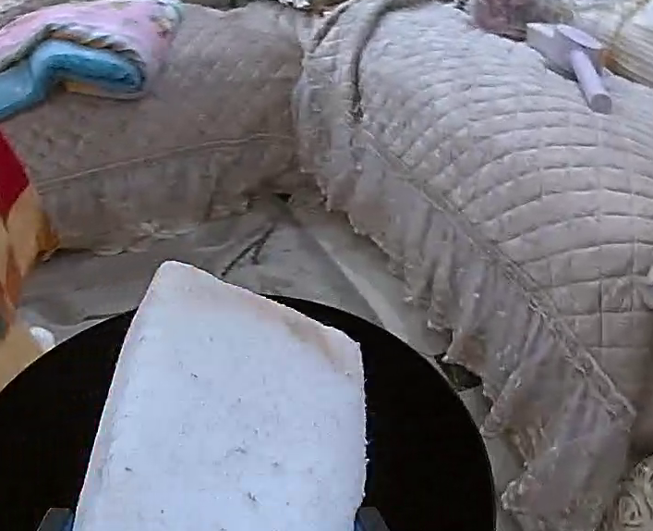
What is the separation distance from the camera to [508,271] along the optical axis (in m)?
0.65

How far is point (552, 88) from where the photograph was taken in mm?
705

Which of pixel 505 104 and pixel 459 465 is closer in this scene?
pixel 459 465

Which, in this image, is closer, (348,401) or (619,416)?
(348,401)

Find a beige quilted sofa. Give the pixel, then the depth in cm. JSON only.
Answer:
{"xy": [476, 183], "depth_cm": 70.3}

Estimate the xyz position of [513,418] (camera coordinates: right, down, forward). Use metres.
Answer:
(0.238, 0.177, 0.669)

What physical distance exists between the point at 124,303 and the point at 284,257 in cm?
32.0

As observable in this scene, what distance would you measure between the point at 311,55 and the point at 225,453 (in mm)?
1114

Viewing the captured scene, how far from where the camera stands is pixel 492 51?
839mm

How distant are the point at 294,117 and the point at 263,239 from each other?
10.23 inches

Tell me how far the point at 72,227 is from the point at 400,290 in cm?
64.4

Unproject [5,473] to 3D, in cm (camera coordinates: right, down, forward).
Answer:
(-12.8, 8.1, 19.2)

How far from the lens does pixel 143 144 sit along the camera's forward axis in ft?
3.44

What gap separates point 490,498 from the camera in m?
0.17

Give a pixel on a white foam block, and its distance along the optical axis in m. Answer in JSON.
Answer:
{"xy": [222, 509], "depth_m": 0.091}

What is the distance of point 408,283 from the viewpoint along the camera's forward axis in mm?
912

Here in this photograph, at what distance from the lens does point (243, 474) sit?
99 mm

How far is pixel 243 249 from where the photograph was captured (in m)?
1.13

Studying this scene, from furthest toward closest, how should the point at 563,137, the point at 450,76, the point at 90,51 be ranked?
the point at 90,51 > the point at 450,76 > the point at 563,137
